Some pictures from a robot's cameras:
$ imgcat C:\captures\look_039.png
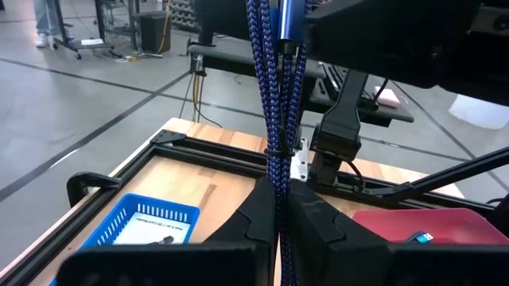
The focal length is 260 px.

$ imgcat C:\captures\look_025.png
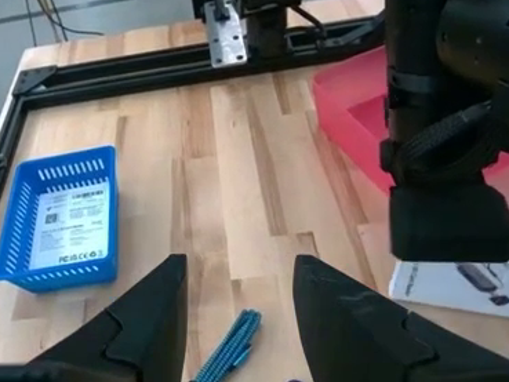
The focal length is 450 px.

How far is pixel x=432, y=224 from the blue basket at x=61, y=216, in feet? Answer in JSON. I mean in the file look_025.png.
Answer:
{"result_ft": 1.2}
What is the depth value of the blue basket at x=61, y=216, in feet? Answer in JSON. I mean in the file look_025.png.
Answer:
{"result_ft": 1.6}
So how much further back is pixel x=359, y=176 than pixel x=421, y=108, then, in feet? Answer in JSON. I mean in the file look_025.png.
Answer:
{"result_ft": 0.8}
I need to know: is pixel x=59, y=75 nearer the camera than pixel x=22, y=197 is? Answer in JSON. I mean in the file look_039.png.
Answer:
{"result": false}
